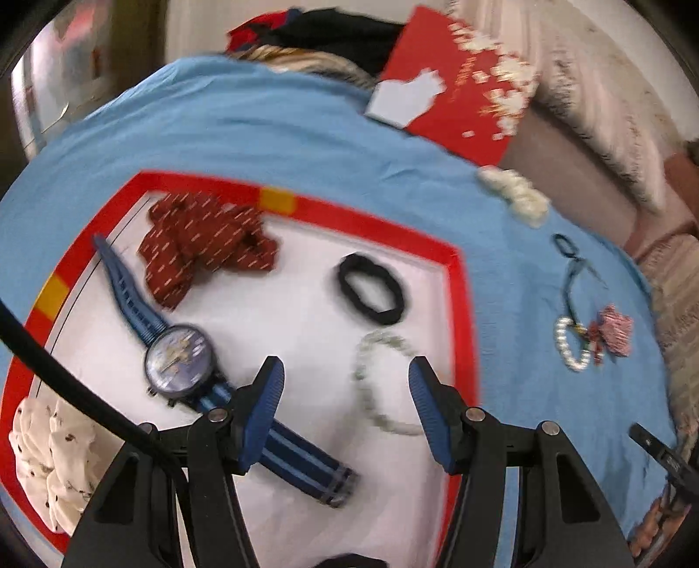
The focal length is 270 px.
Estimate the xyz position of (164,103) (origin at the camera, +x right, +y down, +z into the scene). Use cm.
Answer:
(-28.0, -28.8, 25.9)

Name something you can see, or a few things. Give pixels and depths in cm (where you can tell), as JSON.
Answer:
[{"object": "blue watch", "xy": [179, 362], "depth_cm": 10.3}, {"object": "black hair tie", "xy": [371, 295]}, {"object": "red-rimmed white tray", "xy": [462, 279], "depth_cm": 17.1}, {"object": "white scrunchie", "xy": [47, 450]}, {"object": "pale bead bracelet", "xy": [375, 385]}, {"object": "dark red dotted scrunchie", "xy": [201, 244], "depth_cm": 12.3}]

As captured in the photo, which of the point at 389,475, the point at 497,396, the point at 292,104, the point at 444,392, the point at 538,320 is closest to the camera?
the point at 444,392

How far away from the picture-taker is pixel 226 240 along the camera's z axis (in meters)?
0.13

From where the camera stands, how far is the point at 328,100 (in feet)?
1.13

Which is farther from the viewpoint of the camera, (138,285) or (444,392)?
(138,285)

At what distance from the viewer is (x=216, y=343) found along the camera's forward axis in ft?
0.41

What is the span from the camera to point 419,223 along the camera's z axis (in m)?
0.23

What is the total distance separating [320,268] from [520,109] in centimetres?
43.3

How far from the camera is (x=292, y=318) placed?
14.7 centimetres

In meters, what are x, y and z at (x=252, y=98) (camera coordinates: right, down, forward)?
(-0.140, -0.285, 0.302)

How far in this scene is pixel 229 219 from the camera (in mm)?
136

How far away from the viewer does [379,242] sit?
19.1 cm

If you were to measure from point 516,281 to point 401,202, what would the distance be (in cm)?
13.8

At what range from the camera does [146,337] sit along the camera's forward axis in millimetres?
108

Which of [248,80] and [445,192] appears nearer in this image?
[445,192]

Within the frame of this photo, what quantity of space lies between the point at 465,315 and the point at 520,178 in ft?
0.94

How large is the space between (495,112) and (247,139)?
0.37 meters
